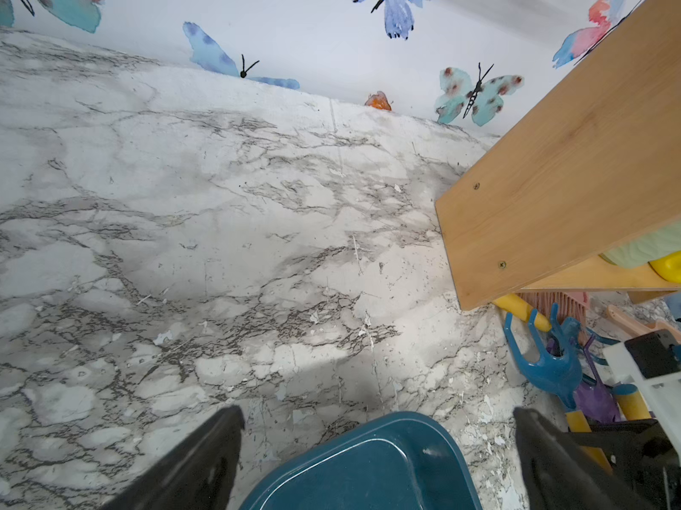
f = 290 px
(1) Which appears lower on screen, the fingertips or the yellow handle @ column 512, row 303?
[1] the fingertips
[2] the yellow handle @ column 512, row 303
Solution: [1] the fingertips
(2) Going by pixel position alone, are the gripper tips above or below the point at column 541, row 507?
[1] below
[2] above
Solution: [2] above
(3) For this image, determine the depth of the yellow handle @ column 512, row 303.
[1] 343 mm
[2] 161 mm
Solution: [1] 343 mm
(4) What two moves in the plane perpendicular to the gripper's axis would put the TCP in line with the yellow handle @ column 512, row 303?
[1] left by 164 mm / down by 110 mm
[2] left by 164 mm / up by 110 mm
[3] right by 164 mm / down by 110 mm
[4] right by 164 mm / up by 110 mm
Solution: [3] right by 164 mm / down by 110 mm
